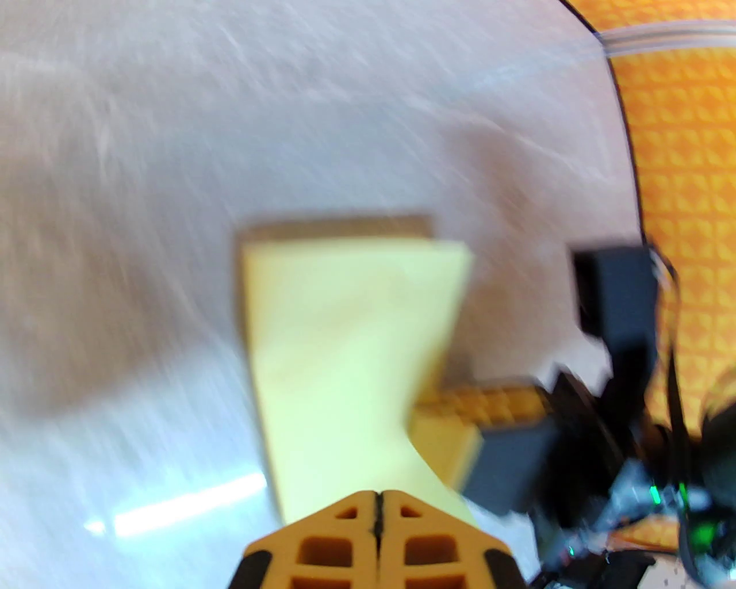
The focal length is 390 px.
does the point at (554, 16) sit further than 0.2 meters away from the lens yes
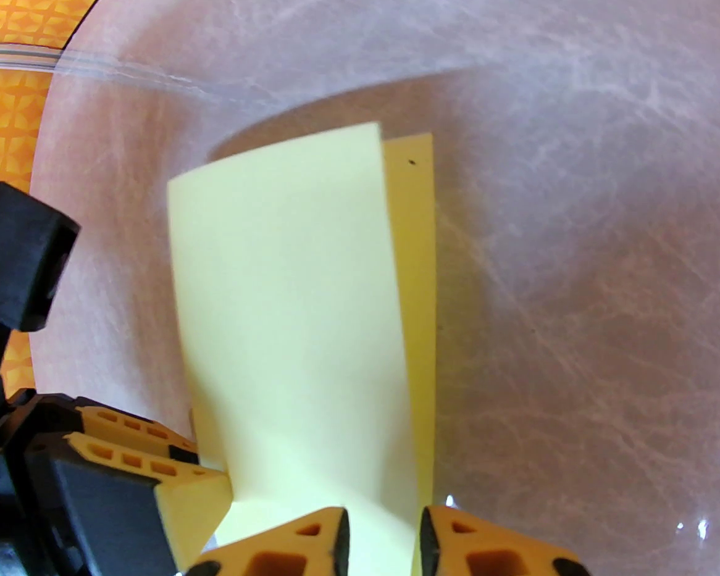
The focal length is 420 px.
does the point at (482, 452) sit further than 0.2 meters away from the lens no
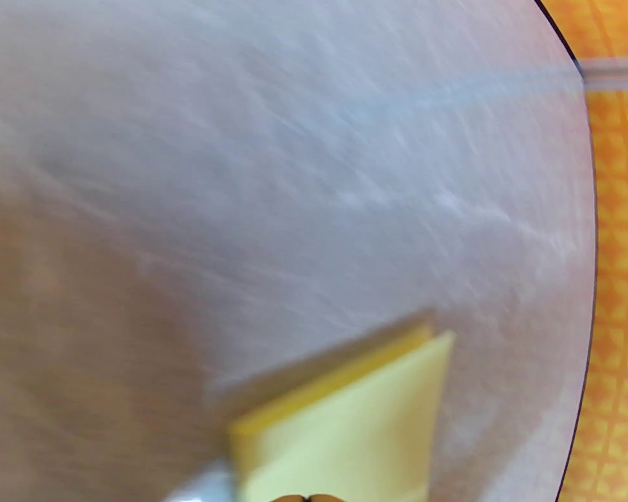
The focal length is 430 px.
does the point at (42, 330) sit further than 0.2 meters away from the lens no
